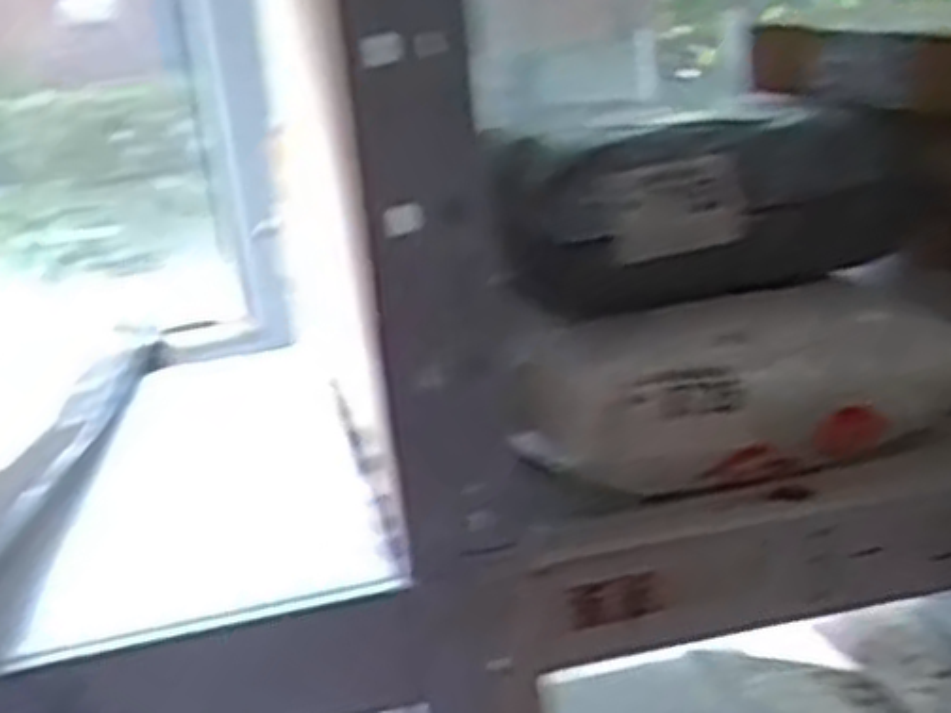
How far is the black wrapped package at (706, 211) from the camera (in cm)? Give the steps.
Opposite edges: (500, 231), (919, 187)
True size ~ 18.5 cm
Apparent size = sqrt((919 - 500)**2 + (231 - 187)**2) = 421 px
Focal length ~ 1350 px
Distance from the camera = focal length * true size / apparent size = 1350 * 18.5 / 421 = 59.3 cm
